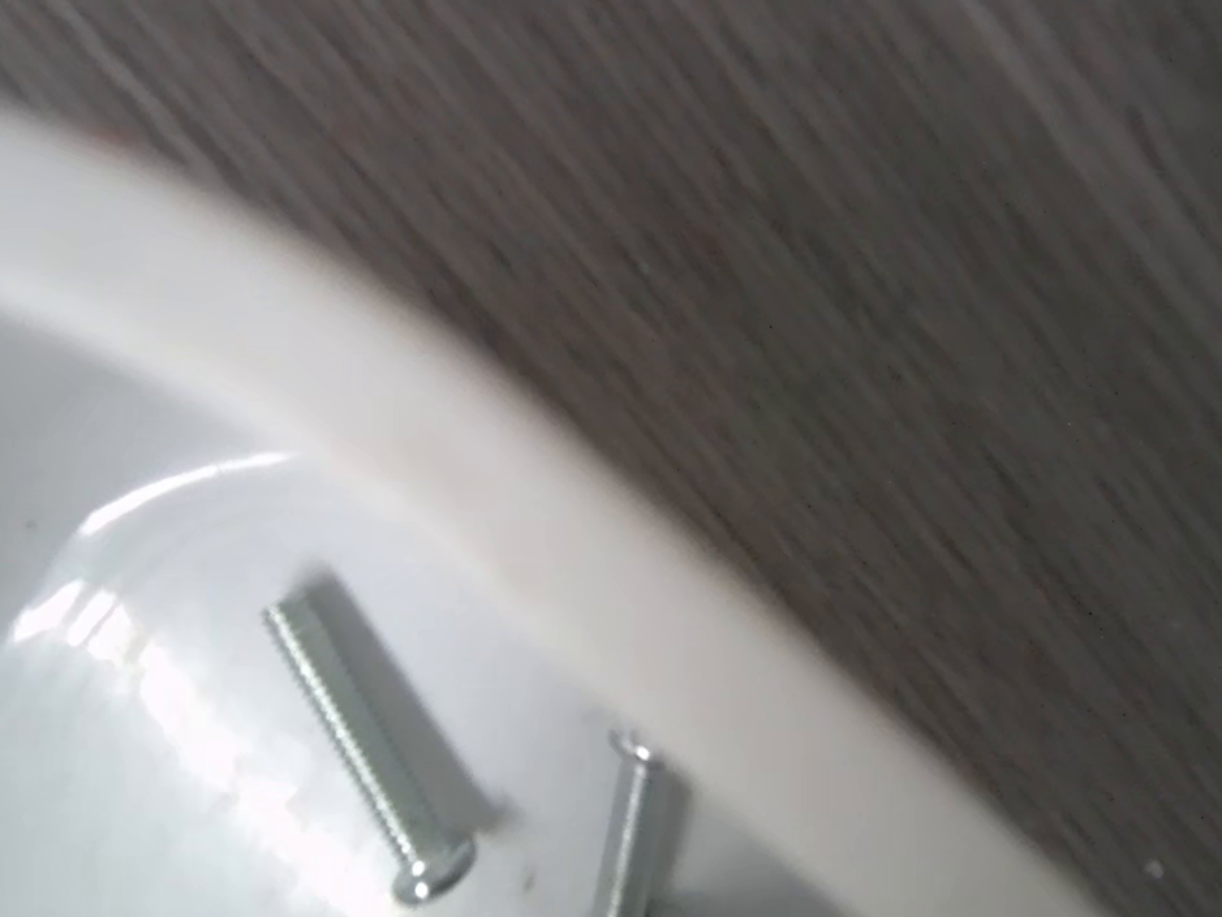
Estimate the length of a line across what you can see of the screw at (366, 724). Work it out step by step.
True size ~ 3.3 cm
Edge pixels: (301, 588), (445, 889)
Size in pixels = sqrt((445 - 301)**2 + (889 - 588)**2) = 334 px
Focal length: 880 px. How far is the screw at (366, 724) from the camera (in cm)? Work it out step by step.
Distance = focal length * true size / size in pixels = 880 * 3.3 / 334 = 8.7 cm
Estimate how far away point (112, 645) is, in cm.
9.0
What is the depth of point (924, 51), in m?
0.085
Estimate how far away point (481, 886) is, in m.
0.095
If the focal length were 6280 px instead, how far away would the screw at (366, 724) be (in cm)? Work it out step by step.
Distance = focal length * true size / size in pixels = 6280 * 3.3 / 334 = 62.0 cm
